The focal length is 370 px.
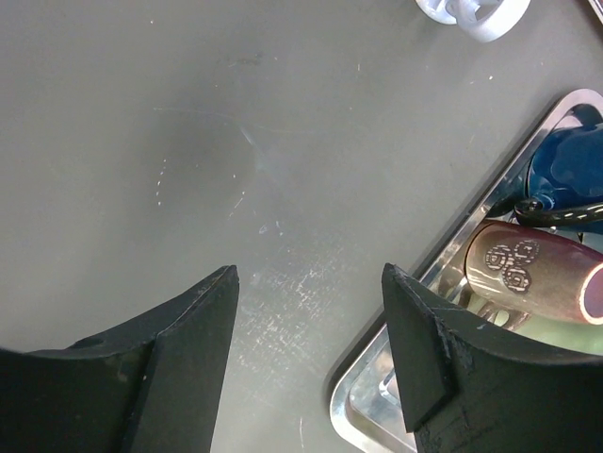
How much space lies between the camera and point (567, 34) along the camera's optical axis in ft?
0.981

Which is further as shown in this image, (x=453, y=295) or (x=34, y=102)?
(x=453, y=295)

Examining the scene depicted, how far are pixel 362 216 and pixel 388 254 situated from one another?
37 millimetres

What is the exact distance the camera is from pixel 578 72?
1.009ft

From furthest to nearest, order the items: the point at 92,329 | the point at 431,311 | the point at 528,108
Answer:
the point at 528,108 > the point at 92,329 > the point at 431,311

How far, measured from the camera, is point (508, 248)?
0.268 m

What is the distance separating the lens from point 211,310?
11.1cm

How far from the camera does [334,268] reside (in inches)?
10.51

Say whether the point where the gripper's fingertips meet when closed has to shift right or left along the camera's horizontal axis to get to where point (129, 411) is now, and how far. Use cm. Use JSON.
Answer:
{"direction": "left", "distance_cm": 3.2}

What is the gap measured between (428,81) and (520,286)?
16.0cm

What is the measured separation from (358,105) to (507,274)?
0.161 m

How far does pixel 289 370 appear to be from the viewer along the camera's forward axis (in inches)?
10.58

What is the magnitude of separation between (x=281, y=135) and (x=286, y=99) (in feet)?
0.076

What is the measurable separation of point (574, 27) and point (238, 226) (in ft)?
1.038

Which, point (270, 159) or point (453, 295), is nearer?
point (270, 159)

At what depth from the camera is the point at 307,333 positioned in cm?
26.9

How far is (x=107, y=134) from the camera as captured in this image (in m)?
0.212

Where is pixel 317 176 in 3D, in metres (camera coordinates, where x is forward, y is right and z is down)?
(0.253, 0.007, -0.034)

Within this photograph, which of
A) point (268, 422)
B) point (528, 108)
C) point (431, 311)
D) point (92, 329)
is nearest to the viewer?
point (431, 311)

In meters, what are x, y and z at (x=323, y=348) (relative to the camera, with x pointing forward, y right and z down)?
(0.274, 0.013, 0.091)

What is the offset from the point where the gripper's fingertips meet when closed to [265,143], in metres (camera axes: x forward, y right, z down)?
(0.090, -0.028, -0.073)

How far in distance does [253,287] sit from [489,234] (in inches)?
7.43

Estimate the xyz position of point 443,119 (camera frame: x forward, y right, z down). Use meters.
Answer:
(0.275, 0.103, -0.081)

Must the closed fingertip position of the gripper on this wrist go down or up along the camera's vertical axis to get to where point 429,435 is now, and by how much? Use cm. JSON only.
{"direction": "down", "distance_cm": 3.2}

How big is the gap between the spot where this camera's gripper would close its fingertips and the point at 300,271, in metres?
0.111

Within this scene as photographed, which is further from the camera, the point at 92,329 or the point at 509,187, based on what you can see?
the point at 509,187

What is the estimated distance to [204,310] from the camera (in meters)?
0.105
